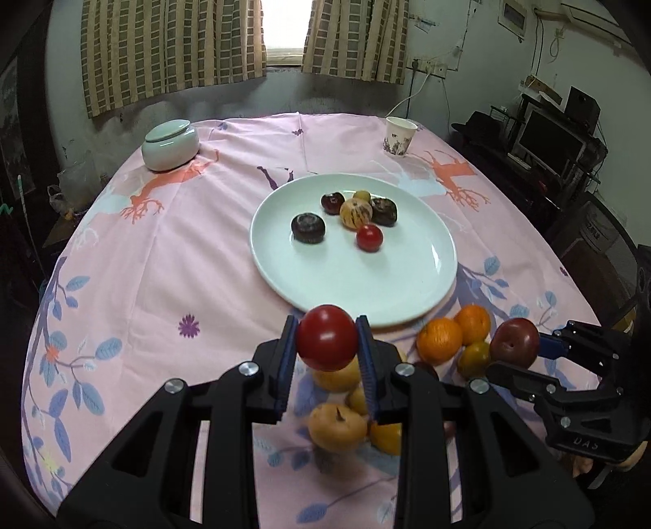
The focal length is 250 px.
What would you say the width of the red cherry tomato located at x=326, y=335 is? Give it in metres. 0.03 metres, roughly.
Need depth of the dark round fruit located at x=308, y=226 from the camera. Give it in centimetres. Its depth is about 30 centimetres.
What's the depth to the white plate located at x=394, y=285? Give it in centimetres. Roughly 28 centimetres.
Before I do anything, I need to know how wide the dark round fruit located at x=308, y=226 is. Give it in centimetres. The dark round fruit located at x=308, y=226: about 4 centimetres.
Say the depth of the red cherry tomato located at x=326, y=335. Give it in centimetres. Its depth is about 10 centimetres.
